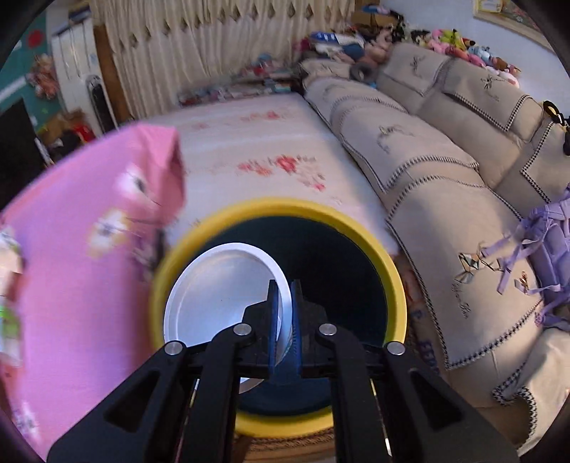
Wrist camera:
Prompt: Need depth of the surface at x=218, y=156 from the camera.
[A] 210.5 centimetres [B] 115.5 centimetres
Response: [B] 115.5 centimetres

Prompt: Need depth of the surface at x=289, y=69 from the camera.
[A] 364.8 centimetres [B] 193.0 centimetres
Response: [B] 193.0 centimetres

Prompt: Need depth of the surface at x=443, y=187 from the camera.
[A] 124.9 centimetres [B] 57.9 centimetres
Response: [B] 57.9 centimetres

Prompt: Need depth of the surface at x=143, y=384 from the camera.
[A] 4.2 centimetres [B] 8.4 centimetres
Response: [A] 4.2 centimetres

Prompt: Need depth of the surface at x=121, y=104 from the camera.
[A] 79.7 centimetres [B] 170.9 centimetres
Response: [B] 170.9 centimetres

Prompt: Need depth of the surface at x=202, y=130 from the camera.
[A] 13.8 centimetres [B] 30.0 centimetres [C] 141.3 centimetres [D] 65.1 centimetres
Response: [C] 141.3 centimetres

